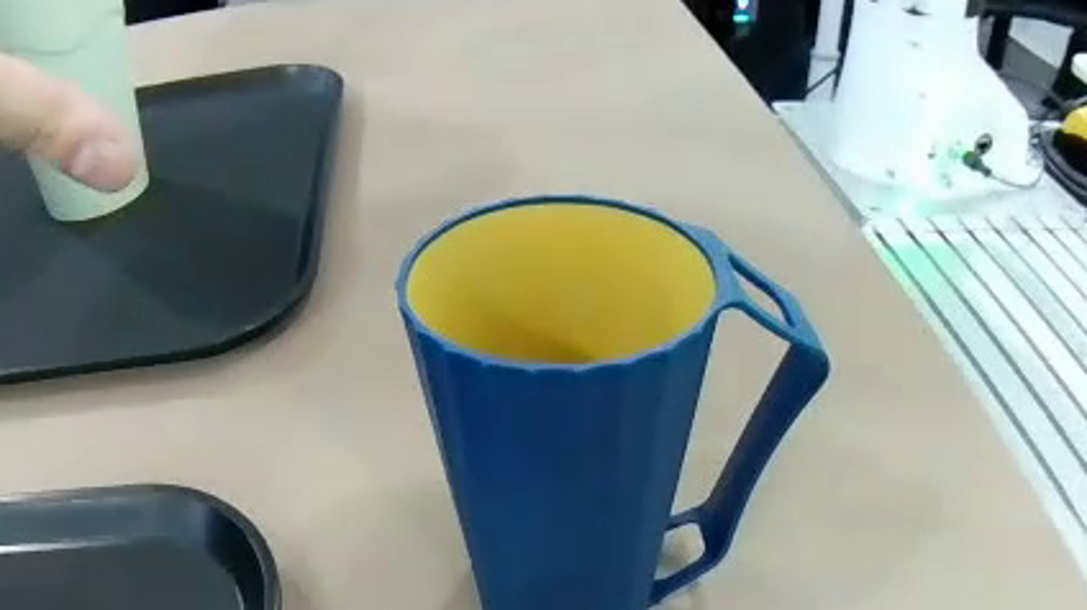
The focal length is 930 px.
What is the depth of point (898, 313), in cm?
40.5
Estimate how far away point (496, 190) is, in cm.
49.4
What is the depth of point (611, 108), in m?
0.581
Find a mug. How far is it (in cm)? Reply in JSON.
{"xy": [585, 429], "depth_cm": 20.6}
